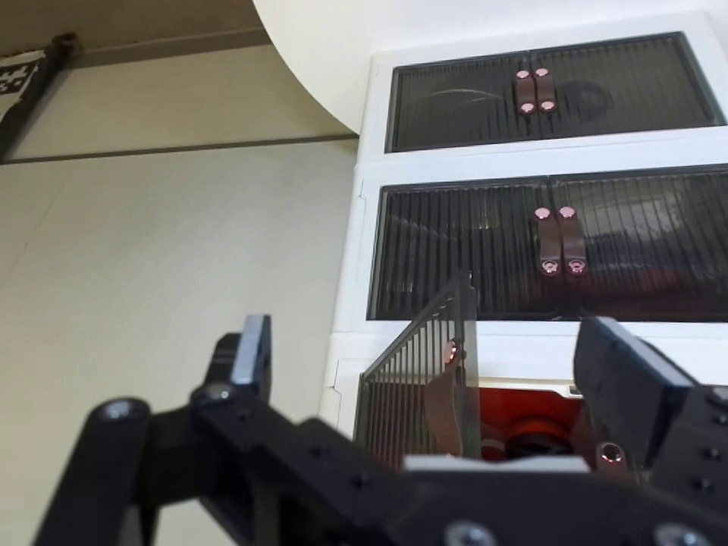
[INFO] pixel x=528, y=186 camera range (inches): 26.8
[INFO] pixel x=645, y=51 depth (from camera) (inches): 30.9
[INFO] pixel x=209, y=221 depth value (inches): 46.6
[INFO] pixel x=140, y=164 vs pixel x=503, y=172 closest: pixel x=503, y=172
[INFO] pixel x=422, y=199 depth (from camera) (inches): 27.7
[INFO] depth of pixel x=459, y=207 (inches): 26.9
